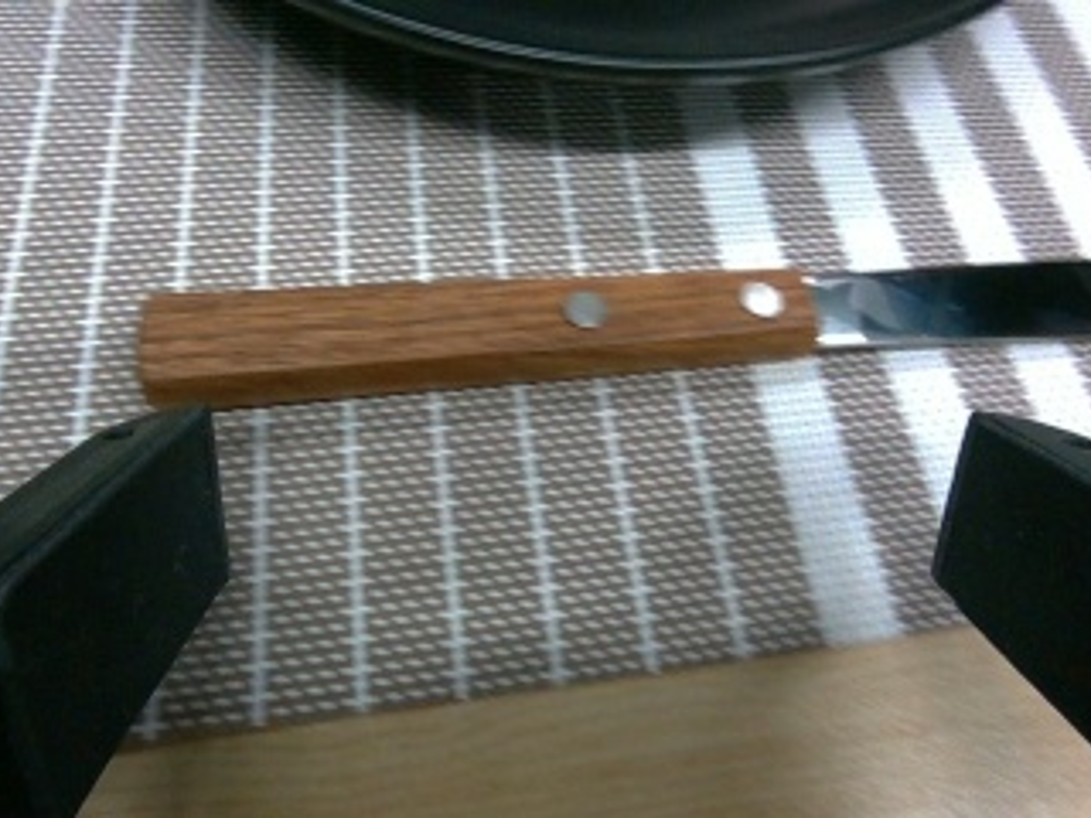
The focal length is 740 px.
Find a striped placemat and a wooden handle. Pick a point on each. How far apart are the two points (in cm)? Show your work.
Striped placemat: pixel (63, 158), depth ≈ 12.5 cm
Wooden handle: pixel (257, 349), depth ≈ 10.1 cm
Difference in the image plane ≈ 5.4 cm
Depth difference = 12.5 − 10.1 = 2.4 cm
Distance = √(difference in the image plane² + depth difference²) = √(5.4² + 2.4²) = 5.9 cm
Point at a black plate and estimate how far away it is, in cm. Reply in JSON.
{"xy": [680, 42], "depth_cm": 11.8}
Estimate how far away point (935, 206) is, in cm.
13.5
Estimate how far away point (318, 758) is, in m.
0.092
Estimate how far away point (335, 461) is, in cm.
10.8
